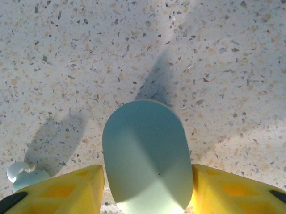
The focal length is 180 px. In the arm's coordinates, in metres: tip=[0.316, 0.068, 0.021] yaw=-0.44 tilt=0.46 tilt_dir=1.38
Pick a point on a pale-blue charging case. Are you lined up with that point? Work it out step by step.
Pale-blue charging case: at (145, 151)
Where the gripper would land: (146, 173)
Error right in the picture ≈ 0.002 m
Error up in the picture ≈ 0.019 m
Picture right, in the arm's axes = (cos(yaw), sin(yaw)) = (cos(-0.44), sin(-0.44)) = (0.905, -0.426)
Picture up, in the arm's axes = (-sin(yaw), cos(yaw)) = (0.426, 0.905)
Move = error right × picture right + error up × picture up = 0.002 × (0.905, -0.426) + 0.019 × (0.426, 0.905) = (0.010, 0.016) m
New position = tip + move = (0.316, 0.068) + (0.010, 0.016) = (0.326, 0.084) m
Length of the move = √(0.010² + 0.016²) = 0.019 m
Lined up (within 0.02 m)? 0.019 < 0.02, so yes
